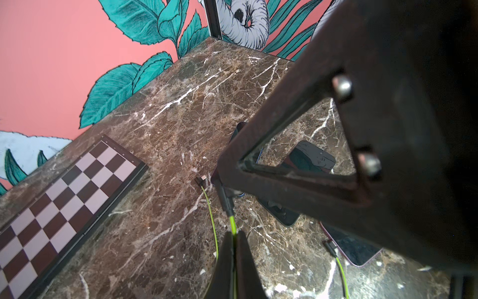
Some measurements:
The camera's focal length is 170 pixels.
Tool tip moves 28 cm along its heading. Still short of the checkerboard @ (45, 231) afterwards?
no
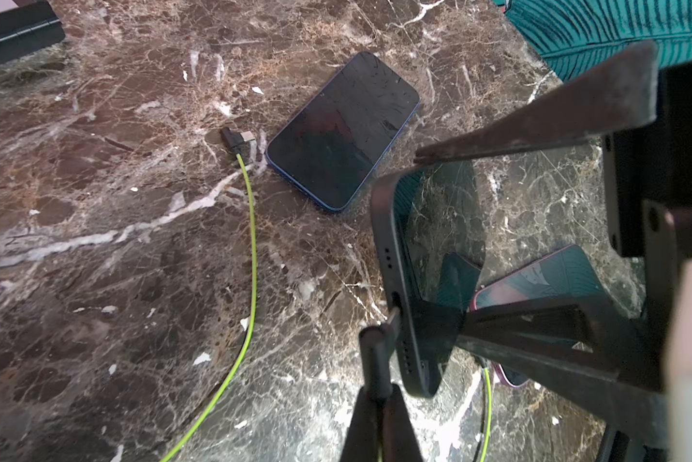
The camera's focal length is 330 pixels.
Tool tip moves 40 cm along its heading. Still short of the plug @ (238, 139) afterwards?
no
